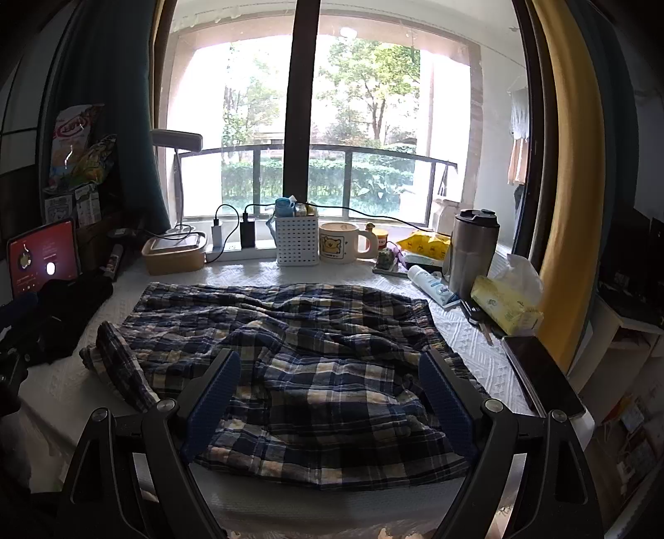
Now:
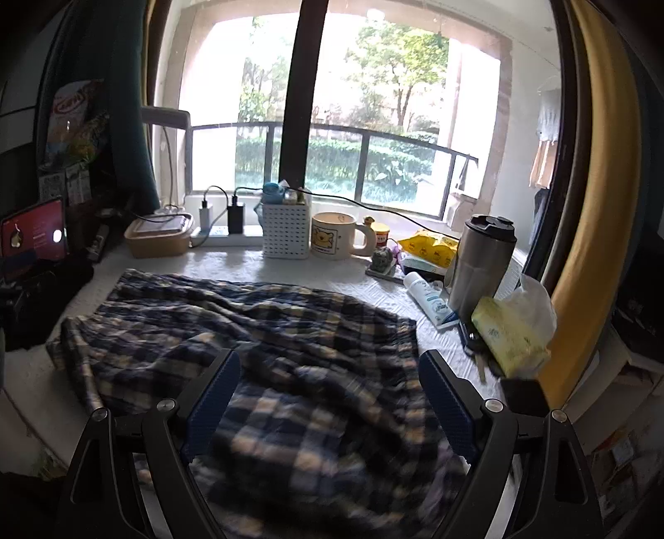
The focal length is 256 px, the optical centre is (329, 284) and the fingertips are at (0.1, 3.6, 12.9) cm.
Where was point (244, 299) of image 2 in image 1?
[273, 299]
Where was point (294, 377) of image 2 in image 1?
[342, 345]
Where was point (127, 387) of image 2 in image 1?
[182, 377]
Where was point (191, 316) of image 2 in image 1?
[229, 315]
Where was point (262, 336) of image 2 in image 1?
[299, 324]
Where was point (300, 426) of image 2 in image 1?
[358, 377]
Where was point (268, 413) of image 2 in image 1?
[330, 372]
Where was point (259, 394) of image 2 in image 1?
[316, 362]
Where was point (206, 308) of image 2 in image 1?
[242, 308]
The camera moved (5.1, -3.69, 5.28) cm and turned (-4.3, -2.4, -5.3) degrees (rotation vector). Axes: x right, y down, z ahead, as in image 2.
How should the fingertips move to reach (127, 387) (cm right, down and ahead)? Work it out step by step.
Match in image 1: (182, 377)
Lens distortion: too large to triangulate
Depth by eye ~ 17.6 cm
Right of the camera ~ -19.8 cm
Down from the camera ~ 10.1 cm
Offset = (right, down, depth) - fingertips = (-19.8, 10.1, 17.6) - (0.1, 3.6, 12.9) = (-19.9, 6.5, 4.7) cm
Between the fingers? no
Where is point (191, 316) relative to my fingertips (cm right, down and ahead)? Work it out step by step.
Match in image 1: (229, 315)
Lens distortion: too large to triangulate
Depth by eye ~ 30.2 cm
Right of the camera ~ -18.2 cm
Down from the camera ~ 4.2 cm
Offset = (right, down, depth) - fingertips = (-18.2, 4.2, 30.2) - (0.1, 3.6, 12.9) = (-18.3, 0.6, 17.3) cm
Between the fingers? no
